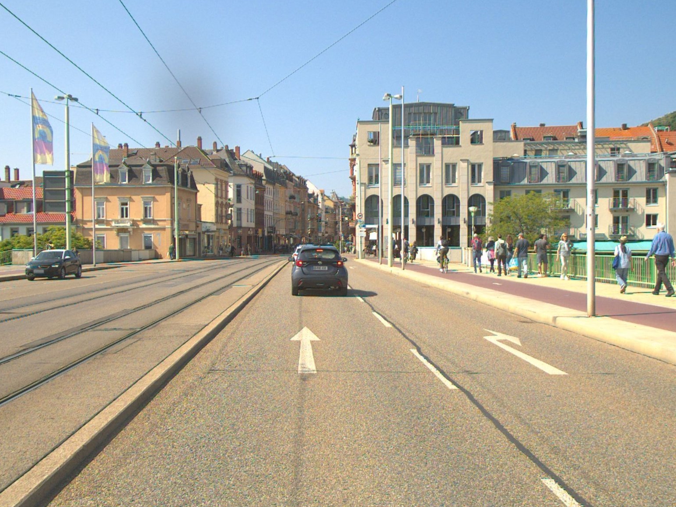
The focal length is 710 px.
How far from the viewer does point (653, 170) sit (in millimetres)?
77976

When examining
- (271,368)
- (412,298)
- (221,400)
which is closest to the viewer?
(221,400)

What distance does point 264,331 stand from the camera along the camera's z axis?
501 inches

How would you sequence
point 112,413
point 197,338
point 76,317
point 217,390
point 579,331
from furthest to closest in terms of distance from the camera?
point 76,317 → point 579,331 → point 197,338 → point 217,390 → point 112,413

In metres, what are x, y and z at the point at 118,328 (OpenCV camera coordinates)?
(-3.86, 1.26, 12.31)

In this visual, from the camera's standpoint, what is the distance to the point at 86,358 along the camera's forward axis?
9191 mm

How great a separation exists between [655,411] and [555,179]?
7610 centimetres

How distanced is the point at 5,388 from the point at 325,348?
183 inches

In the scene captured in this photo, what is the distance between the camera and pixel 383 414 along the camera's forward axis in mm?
6436

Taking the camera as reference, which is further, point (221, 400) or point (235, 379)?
point (235, 379)

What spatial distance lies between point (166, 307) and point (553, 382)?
1081 centimetres

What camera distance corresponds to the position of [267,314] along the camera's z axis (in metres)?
15.7

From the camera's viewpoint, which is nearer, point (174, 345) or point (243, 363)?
point (243, 363)

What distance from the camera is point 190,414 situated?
6.41m

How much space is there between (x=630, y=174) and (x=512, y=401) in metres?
78.2

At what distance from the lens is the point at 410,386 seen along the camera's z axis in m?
7.80

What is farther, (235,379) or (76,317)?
(76,317)

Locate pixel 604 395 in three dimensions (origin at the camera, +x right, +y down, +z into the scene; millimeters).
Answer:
(2794, 1415, 7474)

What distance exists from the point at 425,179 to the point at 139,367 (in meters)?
72.5

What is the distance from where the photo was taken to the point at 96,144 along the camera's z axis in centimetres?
5095

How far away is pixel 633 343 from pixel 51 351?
28.0 feet

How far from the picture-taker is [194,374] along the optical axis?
8.24 m

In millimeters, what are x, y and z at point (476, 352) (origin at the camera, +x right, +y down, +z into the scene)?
(2039, 1392, 10493)
